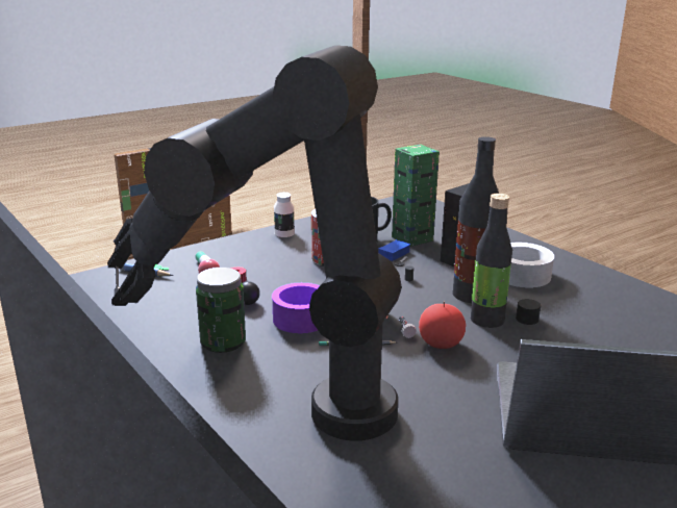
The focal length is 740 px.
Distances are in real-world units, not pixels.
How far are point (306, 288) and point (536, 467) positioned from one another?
53.7 cm

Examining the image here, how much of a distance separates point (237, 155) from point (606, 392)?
52.4 cm

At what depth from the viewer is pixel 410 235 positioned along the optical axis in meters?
1.60

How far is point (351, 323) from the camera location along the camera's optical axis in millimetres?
924

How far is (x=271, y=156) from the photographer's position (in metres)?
0.88

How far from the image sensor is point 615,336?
1253 millimetres

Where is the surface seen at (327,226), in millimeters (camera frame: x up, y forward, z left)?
(34, 905, 13)

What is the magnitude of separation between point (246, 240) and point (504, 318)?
62.1 centimetres

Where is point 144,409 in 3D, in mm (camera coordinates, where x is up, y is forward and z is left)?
(-169, 798, 211)

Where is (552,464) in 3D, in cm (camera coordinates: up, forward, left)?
(-27.3, 94.5, -27.8)

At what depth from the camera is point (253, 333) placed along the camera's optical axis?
125.6 cm

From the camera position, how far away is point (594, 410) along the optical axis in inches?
35.63

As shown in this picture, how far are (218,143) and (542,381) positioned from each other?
0.48 metres

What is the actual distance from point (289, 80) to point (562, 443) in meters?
0.57

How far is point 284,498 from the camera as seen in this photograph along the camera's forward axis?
0.89 m

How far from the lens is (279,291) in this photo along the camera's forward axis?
129.6 cm

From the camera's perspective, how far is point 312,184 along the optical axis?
901 millimetres
